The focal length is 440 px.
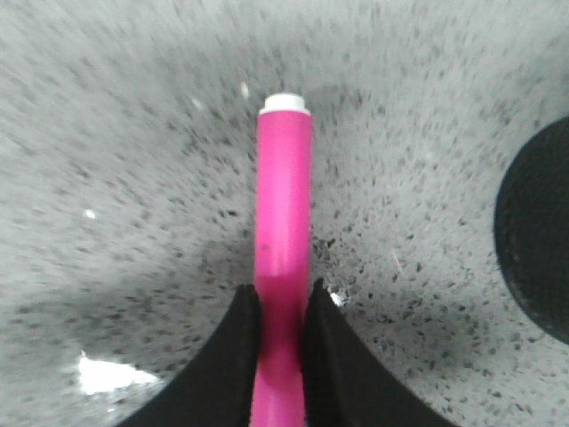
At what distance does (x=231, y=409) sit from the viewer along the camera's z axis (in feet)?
0.211

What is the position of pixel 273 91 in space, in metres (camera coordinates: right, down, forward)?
(-0.004, -0.035, 0.145)

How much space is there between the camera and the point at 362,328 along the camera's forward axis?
0.144 meters

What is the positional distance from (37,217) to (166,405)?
9.5 cm

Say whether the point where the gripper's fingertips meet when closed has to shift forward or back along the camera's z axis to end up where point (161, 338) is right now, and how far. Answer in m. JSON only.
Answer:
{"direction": "forward", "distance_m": 0.021}

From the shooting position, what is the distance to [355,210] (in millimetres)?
146

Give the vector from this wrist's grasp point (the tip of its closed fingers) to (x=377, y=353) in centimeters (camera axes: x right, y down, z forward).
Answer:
(3.1, 1.9, 2.8)

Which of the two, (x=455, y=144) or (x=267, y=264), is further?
(x=455, y=144)

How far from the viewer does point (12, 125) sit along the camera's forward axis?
13.6 centimetres

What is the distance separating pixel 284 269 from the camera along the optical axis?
0.108m

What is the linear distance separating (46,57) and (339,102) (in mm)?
94

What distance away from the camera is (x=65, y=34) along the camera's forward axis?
13.9cm

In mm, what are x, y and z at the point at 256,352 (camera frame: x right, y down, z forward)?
(-6, 34, 95)

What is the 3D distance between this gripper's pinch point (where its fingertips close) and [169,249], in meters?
0.046

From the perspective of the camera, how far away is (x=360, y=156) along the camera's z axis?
0.482 feet

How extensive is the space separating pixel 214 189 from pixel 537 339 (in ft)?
0.392

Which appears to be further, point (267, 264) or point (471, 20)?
point (471, 20)

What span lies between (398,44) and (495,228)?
7.1 cm

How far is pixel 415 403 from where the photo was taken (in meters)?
0.068

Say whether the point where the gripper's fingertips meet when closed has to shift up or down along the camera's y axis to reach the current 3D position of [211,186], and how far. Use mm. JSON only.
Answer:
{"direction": "up", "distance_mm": 36}

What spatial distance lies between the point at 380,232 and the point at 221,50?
8.0 centimetres

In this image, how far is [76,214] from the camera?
0.137 metres

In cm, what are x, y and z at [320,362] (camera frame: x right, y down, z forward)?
(0.7, 3.3, 8.7)

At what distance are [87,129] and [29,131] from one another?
0.056ft

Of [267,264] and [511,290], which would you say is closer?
[267,264]
